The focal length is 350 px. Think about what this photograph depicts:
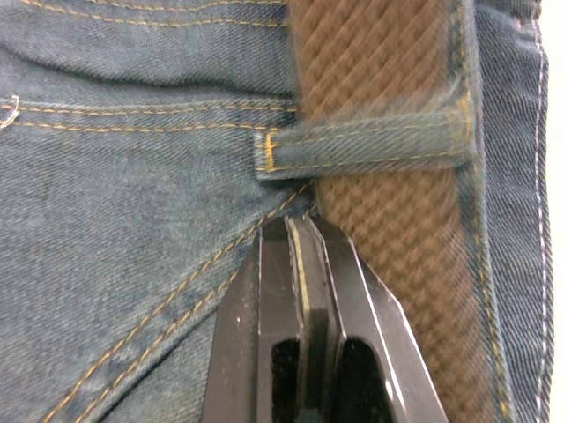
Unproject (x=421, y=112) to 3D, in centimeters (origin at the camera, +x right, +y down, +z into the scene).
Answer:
(3.2, -2.2, 7.8)

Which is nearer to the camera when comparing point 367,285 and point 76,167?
point 367,285

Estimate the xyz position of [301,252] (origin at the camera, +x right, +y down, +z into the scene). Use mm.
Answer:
(5, 9, 73)

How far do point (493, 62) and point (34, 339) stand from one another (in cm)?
14.4

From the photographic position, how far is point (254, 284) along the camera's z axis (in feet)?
0.216

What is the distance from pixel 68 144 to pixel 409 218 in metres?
0.093

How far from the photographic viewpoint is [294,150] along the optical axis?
87 millimetres

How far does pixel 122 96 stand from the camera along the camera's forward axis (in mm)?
102

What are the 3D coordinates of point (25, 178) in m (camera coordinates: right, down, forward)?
(-0.069, -0.009, 0.095)

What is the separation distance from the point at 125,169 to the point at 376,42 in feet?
0.240

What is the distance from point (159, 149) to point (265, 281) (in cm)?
5.6

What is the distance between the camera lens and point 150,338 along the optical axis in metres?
0.084

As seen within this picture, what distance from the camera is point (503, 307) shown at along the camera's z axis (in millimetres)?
88

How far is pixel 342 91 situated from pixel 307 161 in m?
0.019

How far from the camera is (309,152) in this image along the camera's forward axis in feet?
0.282

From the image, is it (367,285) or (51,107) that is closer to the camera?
(367,285)

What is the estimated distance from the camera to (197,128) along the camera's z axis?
100 millimetres

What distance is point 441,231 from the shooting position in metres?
0.078

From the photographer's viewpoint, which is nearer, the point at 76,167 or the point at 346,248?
the point at 346,248

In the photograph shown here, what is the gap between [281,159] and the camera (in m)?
0.089

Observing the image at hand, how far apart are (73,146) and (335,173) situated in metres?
0.073
